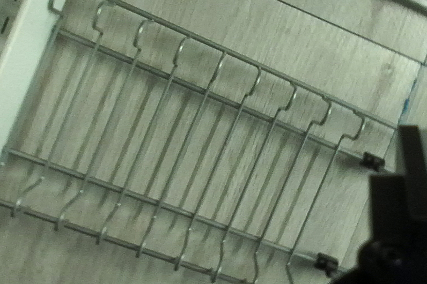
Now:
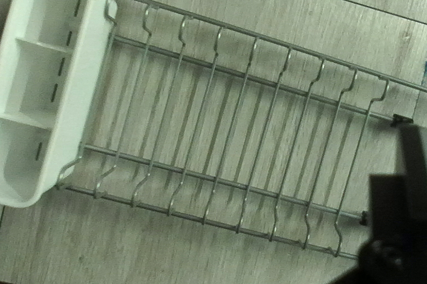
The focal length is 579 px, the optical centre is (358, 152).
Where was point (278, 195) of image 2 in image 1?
[226, 227]
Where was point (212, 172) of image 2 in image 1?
[155, 195]
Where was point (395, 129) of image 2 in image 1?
[364, 168]
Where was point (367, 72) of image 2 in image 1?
[341, 104]
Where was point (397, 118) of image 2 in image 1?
[368, 156]
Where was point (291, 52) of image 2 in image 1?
[260, 73]
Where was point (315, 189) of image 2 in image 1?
[269, 224]
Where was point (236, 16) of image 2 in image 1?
[204, 25]
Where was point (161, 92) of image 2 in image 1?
[107, 98]
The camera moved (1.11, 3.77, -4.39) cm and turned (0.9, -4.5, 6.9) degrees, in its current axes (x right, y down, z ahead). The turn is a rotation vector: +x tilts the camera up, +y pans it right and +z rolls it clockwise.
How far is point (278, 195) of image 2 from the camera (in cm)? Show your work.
Same point in image 1: (226, 227)
Lens distortion: small
Corrected for the turn = (226, 227) rotated by (-0.9, 4.5, -6.9) degrees = (283, 248)
Shift in y = 248 - 195 = 53 px
Pixels from centre = 248 - 152 = 96 px
Depth = (focal length * move down - pixels from centre * move ahead) / shift = (579 * 3.77 - 96 * (-4.39)) / 53 = (2182.83 - (-421.44)) / 53 = 2604.27 / 53 = 49.1 cm
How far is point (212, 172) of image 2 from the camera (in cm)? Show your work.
Same point in image 1: (155, 195)
Lens distortion: small
Corrected for the turn = (155, 195) rotated by (-0.9, 4.5, -6.9) degrees = (211, 224)
Shift in y = 224 - 172 = 52 px
Pixels from centre = 224 - 152 = 72 px
Depth = (focal length * move down - pixels from centre * move ahead) / shift = (579 * 3.77 - 72 * (-4.39)) / 52 = (2182.83 - (-316.08)) / 52 = 2498.91 / 52 = 48.1 cm
